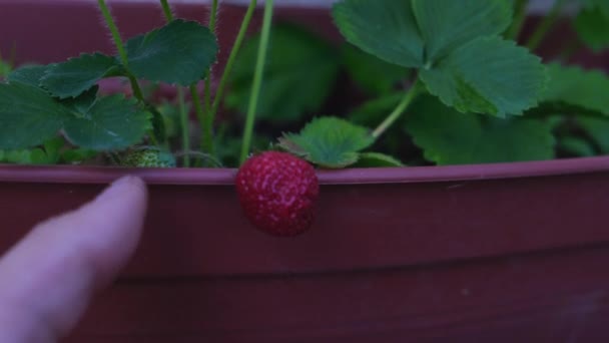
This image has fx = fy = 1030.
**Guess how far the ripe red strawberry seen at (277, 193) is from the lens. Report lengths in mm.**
285 millimeters

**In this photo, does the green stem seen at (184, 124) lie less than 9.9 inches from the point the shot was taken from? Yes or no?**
no

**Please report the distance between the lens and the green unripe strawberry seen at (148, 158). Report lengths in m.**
0.312 meters

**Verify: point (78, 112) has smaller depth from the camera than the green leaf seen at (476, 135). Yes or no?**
yes

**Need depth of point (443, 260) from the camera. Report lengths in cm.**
32.3 centimeters

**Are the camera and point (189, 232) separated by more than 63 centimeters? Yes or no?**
no

